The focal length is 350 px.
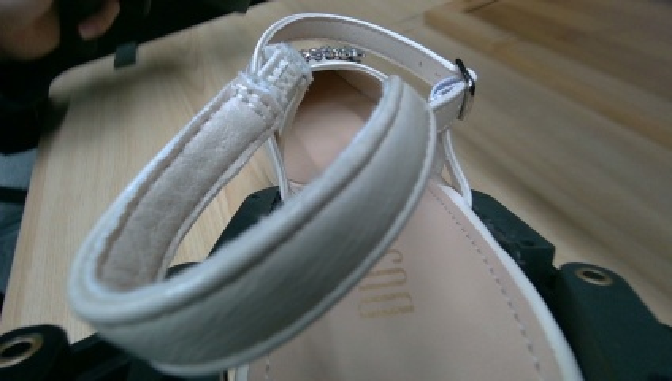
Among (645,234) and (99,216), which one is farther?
(99,216)

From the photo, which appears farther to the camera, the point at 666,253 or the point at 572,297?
the point at 666,253

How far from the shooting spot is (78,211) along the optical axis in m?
0.20

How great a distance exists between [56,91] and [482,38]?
0.36 metres

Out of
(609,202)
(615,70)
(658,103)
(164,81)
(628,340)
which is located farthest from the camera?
(164,81)

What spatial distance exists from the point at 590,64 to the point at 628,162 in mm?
83

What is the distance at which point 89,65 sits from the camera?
13.23 inches

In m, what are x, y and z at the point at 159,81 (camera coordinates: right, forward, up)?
(-0.150, 0.292, 0.092)

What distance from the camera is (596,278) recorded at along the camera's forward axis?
0.215 ft

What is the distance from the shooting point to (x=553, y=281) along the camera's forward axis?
0.07m

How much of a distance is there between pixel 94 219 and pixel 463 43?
0.900 ft

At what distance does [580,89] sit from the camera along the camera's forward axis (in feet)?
0.65

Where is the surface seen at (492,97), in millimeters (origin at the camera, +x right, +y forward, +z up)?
(98, 215, 58)

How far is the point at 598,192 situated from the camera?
0.517 ft

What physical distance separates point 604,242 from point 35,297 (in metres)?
0.26

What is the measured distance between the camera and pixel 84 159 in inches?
9.09

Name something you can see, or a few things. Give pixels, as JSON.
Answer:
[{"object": "insole", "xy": [442, 269]}, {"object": "ankle strap", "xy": [216, 150]}]

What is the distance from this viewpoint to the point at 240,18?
0.37 meters
